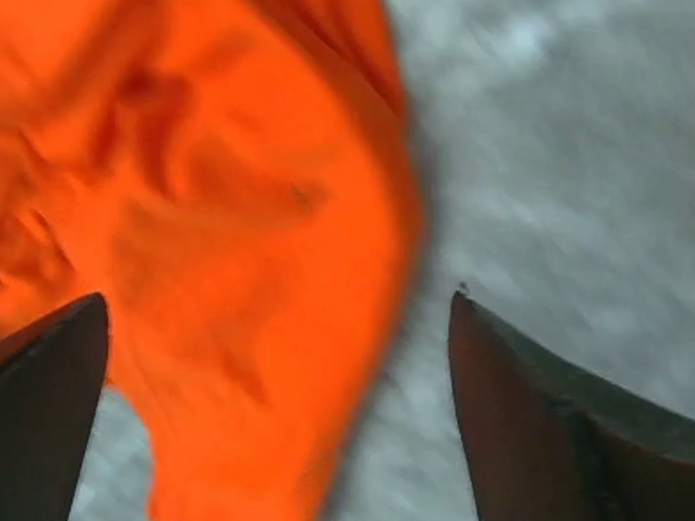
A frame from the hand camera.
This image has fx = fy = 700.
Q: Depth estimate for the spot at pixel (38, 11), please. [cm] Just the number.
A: 22.6
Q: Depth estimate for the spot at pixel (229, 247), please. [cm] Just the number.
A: 25.6
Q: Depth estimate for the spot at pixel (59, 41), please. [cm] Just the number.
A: 22.7
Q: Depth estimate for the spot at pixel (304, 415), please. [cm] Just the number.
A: 27.5
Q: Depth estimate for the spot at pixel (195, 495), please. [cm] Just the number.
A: 31.4
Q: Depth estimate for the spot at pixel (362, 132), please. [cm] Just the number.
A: 22.5
